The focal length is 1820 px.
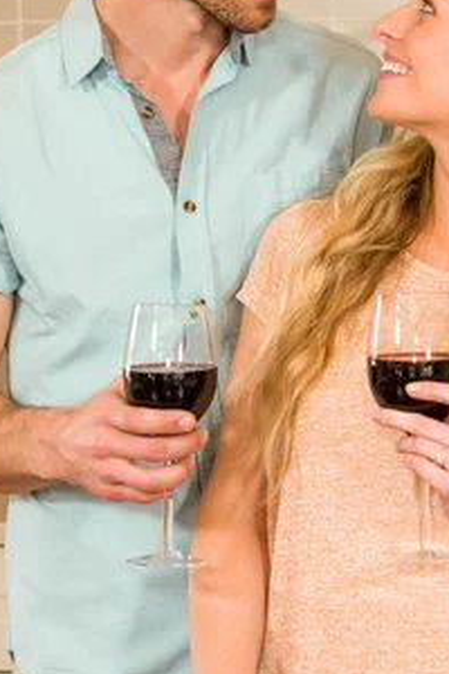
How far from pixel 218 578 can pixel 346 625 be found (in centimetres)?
15

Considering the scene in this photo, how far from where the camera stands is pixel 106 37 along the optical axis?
2.38 m

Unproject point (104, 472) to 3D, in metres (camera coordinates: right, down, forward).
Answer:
(-0.12, 0.14, 1.87)

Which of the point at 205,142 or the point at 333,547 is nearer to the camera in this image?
the point at 333,547

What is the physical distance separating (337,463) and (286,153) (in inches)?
21.1

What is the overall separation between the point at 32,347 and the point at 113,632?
38 centimetres

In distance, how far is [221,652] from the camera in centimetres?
195

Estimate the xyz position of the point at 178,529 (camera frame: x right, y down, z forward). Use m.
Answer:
(-0.06, 0.24, 2.32)

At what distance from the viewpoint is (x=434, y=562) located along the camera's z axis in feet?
6.14

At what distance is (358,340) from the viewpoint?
2057 millimetres

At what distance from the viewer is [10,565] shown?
2503mm

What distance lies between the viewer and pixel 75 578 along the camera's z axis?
93.9 inches

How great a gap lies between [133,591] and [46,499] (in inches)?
6.6

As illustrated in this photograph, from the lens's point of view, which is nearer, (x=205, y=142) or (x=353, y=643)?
(x=353, y=643)

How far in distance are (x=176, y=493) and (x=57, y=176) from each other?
1.42 ft

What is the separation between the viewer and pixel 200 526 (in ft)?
6.72

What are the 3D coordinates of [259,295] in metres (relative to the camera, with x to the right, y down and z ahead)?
(0.04, -0.05, 2.15)

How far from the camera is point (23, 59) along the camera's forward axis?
2.41 metres

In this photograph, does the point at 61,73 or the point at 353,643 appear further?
the point at 61,73

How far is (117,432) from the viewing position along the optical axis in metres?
1.84

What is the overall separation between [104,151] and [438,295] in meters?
0.75
